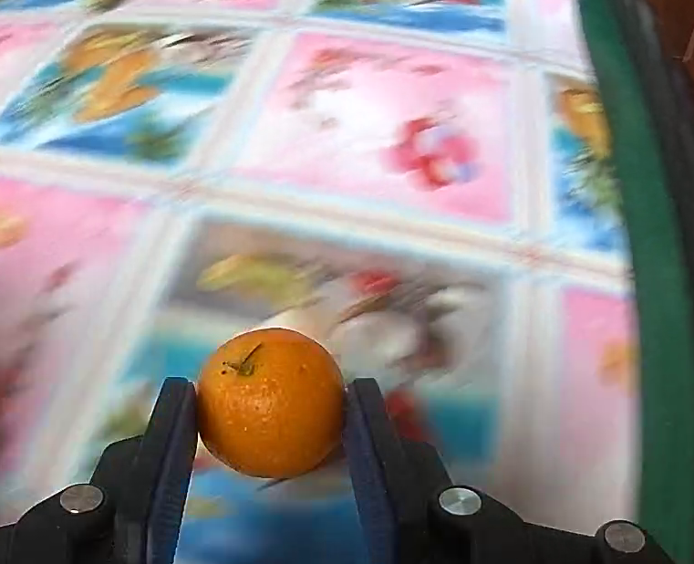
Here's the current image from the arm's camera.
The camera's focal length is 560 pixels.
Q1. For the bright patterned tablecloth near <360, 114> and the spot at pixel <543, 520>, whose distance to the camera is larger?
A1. bright patterned tablecloth near <360, 114>

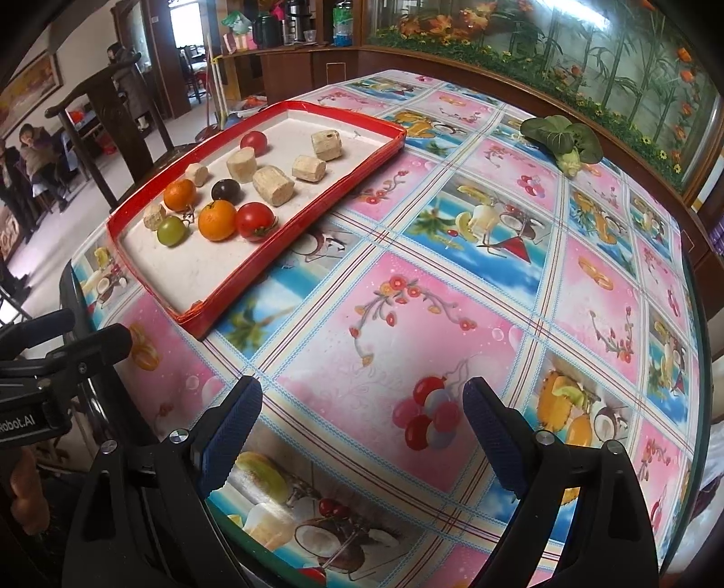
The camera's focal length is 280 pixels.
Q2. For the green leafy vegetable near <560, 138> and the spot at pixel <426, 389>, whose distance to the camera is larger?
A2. green leafy vegetable near <560, 138>

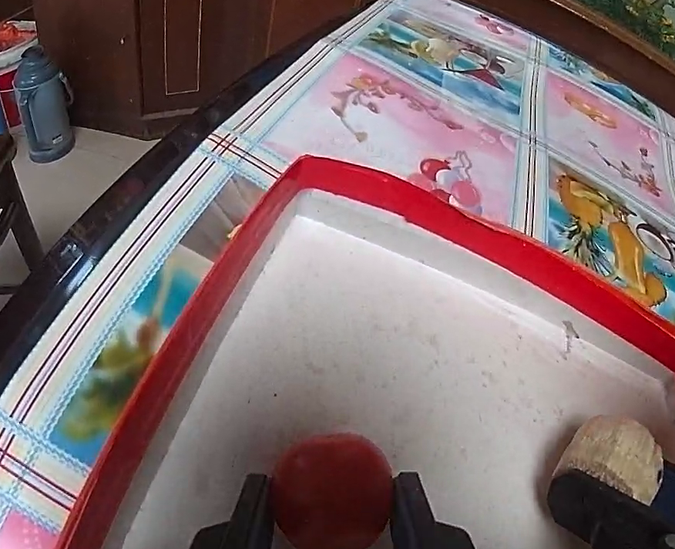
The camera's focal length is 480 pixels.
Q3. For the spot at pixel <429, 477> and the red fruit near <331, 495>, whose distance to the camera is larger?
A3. spot at pixel <429, 477>

